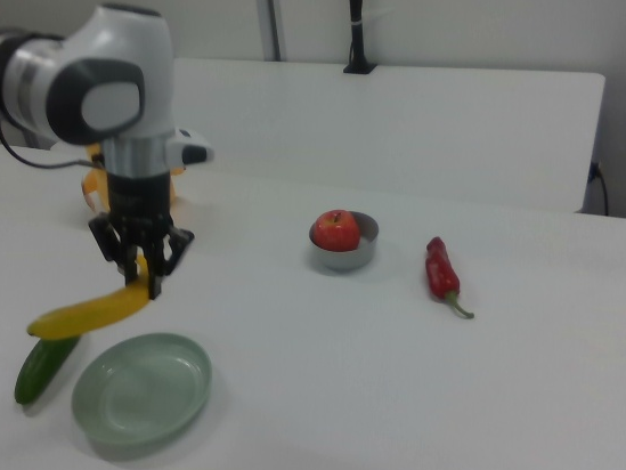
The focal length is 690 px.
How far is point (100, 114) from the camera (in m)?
0.689
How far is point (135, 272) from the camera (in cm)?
90.0
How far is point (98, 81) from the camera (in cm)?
67.5
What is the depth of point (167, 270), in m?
0.857
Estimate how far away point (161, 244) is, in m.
0.873
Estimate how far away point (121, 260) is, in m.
0.876
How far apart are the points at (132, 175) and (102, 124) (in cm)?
11.3
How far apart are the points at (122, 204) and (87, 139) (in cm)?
12.5
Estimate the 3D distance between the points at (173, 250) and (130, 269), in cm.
8.2
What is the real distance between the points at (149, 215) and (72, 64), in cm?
21.3
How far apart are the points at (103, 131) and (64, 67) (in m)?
0.073
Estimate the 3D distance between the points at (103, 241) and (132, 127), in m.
0.184
